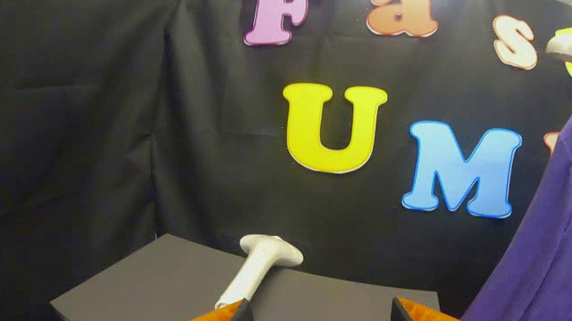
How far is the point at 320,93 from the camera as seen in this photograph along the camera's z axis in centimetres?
85.5

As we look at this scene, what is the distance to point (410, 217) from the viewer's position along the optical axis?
78.4cm

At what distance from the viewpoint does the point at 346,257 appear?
852 mm

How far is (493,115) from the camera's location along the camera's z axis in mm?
672

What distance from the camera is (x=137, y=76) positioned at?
872mm

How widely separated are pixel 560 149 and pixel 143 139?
107.9cm

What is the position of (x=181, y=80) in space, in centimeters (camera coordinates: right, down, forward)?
(-36.3, -31.4, 91.7)

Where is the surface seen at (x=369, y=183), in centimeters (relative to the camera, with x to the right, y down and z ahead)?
(24.5, 7.6, 82.4)

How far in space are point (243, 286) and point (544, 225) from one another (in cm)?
38.0

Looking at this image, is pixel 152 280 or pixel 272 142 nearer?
pixel 152 280

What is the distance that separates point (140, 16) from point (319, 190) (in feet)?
3.103

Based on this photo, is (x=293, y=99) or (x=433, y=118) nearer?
(x=433, y=118)

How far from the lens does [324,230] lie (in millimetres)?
871

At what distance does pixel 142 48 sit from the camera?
0.862m

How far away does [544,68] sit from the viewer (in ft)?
1.919

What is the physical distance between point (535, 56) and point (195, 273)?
43.34 inches

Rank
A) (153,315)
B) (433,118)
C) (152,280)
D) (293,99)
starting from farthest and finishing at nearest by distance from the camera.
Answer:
(293,99)
(433,118)
(152,280)
(153,315)
